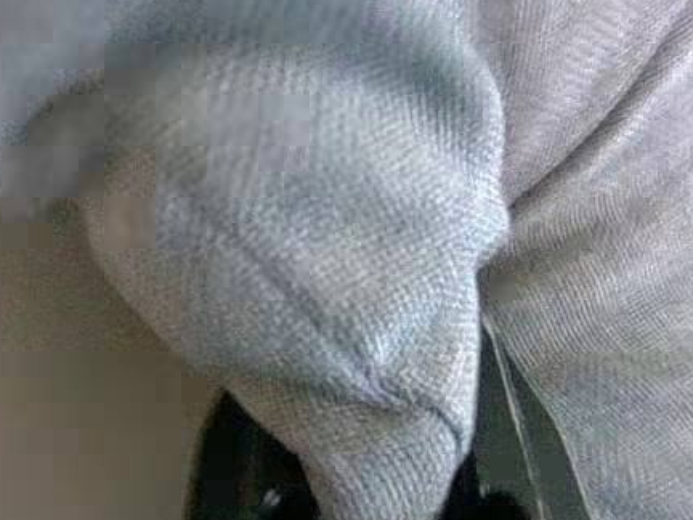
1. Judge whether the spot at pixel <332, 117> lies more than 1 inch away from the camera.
yes
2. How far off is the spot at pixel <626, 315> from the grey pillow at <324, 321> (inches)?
2.3
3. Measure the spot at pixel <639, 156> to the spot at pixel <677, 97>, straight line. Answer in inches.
0.4
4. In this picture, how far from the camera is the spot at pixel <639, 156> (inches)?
3.5
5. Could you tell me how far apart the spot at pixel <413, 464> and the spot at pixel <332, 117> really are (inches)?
1.3
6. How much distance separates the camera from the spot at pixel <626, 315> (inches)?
3.8
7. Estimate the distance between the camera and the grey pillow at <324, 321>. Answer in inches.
2.2
